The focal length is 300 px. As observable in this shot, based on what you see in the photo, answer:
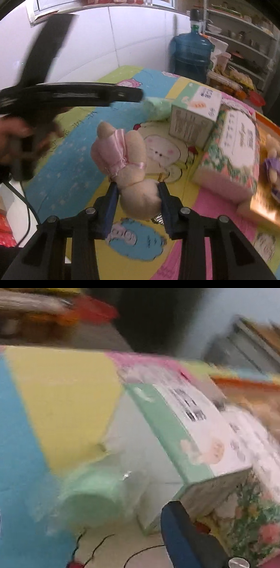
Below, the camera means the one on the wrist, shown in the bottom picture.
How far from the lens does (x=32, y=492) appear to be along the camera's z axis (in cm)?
19.1

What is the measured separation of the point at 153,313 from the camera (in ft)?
6.81

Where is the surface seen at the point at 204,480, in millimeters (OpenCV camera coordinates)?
(39, 31, 172)

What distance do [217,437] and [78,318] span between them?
840 millimetres

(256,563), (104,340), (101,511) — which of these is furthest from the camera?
(104,340)

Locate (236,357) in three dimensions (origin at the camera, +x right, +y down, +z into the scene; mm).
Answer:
(491, -342, 1394)

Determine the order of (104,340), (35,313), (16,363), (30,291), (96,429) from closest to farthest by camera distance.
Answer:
1. (96,429)
2. (16,363)
3. (35,313)
4. (104,340)
5. (30,291)

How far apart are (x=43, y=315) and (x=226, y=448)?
0.82m

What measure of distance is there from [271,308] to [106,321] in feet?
3.98

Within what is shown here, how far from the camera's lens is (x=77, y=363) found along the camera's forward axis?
32.6cm

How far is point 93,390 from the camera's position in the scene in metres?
0.30

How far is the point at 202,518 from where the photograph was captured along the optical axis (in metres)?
0.23

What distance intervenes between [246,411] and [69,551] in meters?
0.20

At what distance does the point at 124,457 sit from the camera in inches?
7.53

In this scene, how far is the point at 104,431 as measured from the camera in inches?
10.41

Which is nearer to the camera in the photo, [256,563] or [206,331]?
[256,563]

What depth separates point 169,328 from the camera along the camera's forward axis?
89.12 inches

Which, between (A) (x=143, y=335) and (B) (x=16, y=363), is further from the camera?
(A) (x=143, y=335)

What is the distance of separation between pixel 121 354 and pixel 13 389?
0.555 feet

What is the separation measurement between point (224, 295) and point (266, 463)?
6.986 feet

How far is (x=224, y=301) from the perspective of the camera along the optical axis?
2.02 m

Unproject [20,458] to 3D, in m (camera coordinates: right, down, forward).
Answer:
(-0.088, 0.023, 0.206)

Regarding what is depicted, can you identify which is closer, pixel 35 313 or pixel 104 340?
pixel 35 313
